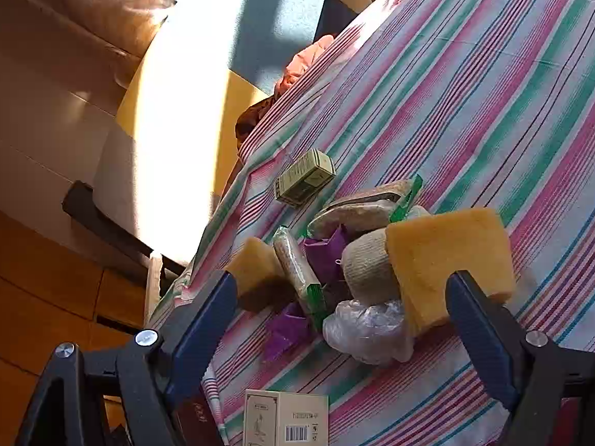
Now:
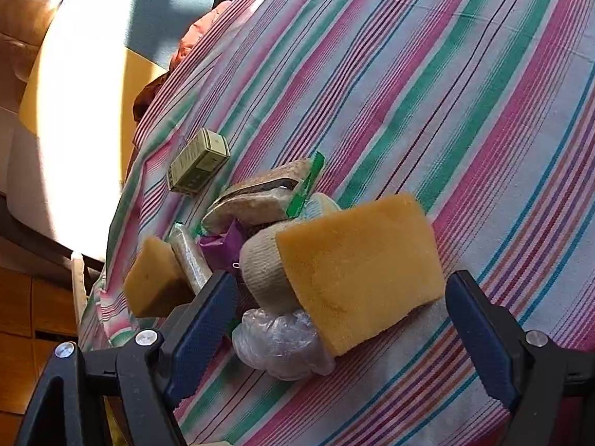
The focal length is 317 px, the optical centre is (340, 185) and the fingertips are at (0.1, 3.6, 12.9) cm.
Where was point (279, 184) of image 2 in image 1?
[384, 197]
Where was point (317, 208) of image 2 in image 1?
[417, 216]
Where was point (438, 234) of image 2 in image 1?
[513, 245]
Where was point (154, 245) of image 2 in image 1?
[256, 244]
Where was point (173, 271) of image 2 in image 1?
[272, 267]
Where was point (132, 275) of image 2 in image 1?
[229, 270]
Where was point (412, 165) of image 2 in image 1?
[496, 188]
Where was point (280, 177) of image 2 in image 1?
[385, 191]
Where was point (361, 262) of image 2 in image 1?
[452, 254]
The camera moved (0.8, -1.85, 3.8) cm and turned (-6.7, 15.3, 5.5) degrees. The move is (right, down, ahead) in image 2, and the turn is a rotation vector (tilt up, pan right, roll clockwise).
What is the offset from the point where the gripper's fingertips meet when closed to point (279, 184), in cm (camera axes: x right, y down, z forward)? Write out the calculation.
Match in image 1: (384, 197)
Lens distortion: small
With the camera's turn undone = (384, 197) rotated by (6.7, -15.3, -5.5) degrees = (298, 160)
Disparity in y = 160 - 184 = -24 px
Pixels from centre = 160 - 185 = -25 px
Depth = (focal length * move down - pixels from centre * move ahead) / disparity = (317 * (-1.85) - (-25) * 3.8) / (-24) = (-586.45 - (-95)) / (-24) = -491.45 / (-24) = 20.5 cm
Right of the camera = (x - centre x) * depth / focal length = (279 - 340) * 20.5 / 317 = -3.9 cm
Down from the camera = (y - centre y) * depth / focal length = (184 - 185) * 20.5 / 317 = -0.1 cm
From the fingertips = (right, down, depth) - fingertips = (-3.9, -0.1, 20.5) - (0.1, 3.6, 12.9) = (-4.0, -3.7, 7.6) cm
Between the fingers? no
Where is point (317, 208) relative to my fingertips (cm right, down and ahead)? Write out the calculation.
Match in image 1: (417, 216)
Lens distortion: small
With the camera's turn undone = (417, 216) rotated by (6.7, -15.3, -5.5) degrees = (332, 175)
Disparity in y = 175 - 208 = -33 px
Pixels from centre = 175 - 185 = -10 px
Depth = (focal length * move down - pixels from centre * move ahead) / disparity = (317 * (-1.85) - (-10) * 3.8) / (-33) = (-586.45 - (-38)) / (-33) = -548.45 / (-33) = 16.6 cm
Right of the camera = (x - centre x) * depth / focal length = (317 - 340) * 16.6 / 317 = -1.2 cm
Down from the camera = (y - centre y) * depth / focal length = (208 - 185) * 16.6 / 317 = 1.2 cm
From the fingertips = (right, down, depth) - fingertips = (-1.2, 1.2, 16.6) - (0.1, 3.6, 12.9) = (-1.3, -2.4, 3.7) cm
Between the fingers? no
